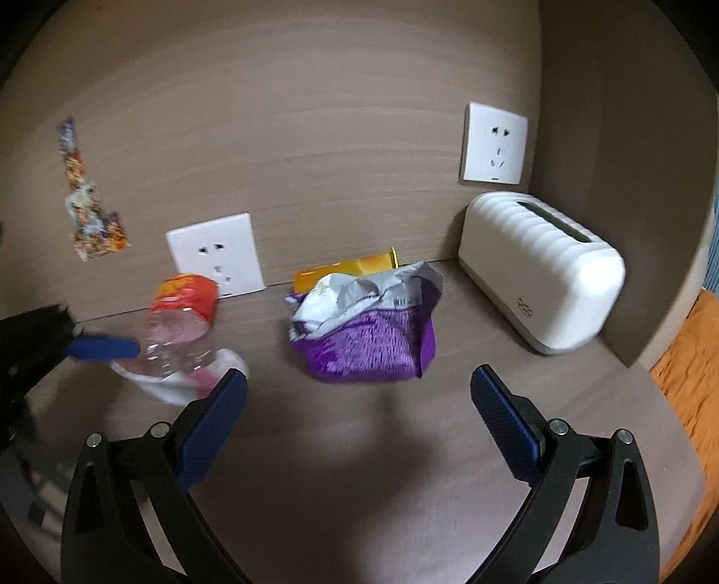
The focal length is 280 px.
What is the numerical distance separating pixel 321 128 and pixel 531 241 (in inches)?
7.78

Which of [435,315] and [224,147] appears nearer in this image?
[224,147]

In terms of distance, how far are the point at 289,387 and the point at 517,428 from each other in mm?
156

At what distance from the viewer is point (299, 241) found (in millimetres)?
260

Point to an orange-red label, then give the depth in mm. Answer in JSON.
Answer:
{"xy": [196, 295], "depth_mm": 213}

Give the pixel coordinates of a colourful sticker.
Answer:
[90,211]

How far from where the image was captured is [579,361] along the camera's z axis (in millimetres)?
188

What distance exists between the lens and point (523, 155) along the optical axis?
0.803 ft

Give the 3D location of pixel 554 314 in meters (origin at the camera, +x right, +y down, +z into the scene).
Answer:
(0.151, 0.014, 0.173)

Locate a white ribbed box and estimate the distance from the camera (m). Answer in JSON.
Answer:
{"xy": [539, 269], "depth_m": 0.182}

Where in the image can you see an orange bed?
(692,368)

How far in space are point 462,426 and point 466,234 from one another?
0.198 m

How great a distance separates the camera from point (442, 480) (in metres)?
0.130

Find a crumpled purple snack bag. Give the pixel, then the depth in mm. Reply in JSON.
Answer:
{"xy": [368, 328], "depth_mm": 158}

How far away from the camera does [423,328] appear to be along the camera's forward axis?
147mm

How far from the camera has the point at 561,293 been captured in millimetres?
163

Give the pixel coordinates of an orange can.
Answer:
(346, 269)

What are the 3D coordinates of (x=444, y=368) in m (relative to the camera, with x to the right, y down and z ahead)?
(0.066, 0.055, 0.198)

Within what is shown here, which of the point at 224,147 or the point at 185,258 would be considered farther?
the point at 185,258

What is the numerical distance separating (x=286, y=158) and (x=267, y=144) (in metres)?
0.022

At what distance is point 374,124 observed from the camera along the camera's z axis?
0.679 feet

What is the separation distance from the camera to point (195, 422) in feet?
0.228

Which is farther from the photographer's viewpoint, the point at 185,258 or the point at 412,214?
the point at 412,214
